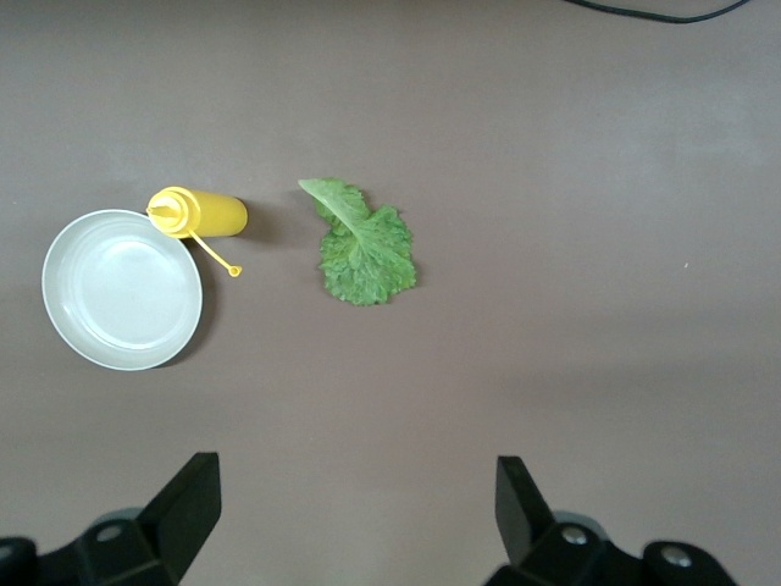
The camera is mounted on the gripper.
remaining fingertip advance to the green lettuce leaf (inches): 16.0
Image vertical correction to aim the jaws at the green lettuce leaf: up
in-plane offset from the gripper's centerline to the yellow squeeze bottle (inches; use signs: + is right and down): (-7.0, -4.1)
